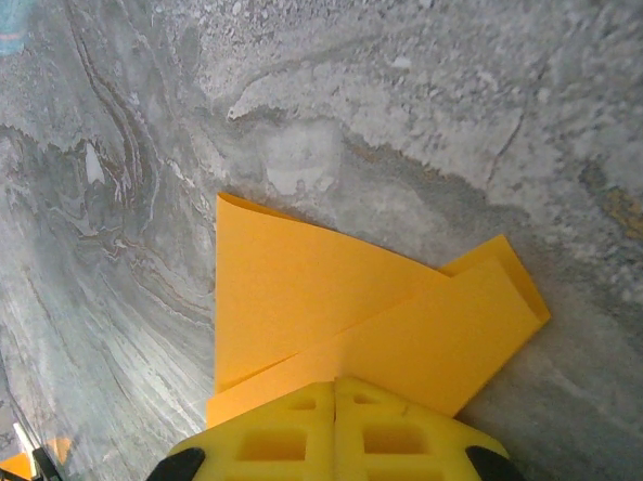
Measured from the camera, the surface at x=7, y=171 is 32cm away.
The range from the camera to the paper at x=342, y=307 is 9cm.
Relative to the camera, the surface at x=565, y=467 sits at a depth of 6cm.
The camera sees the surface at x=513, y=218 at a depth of 6cm.
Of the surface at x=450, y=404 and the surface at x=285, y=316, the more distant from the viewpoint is the surface at x=285, y=316.
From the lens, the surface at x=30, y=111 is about 24cm away.
